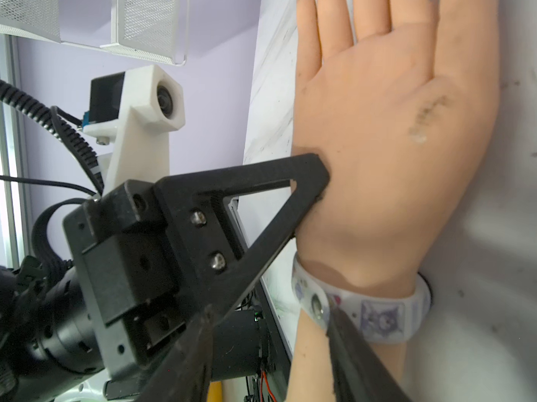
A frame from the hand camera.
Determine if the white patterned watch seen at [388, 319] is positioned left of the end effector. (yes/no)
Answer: no
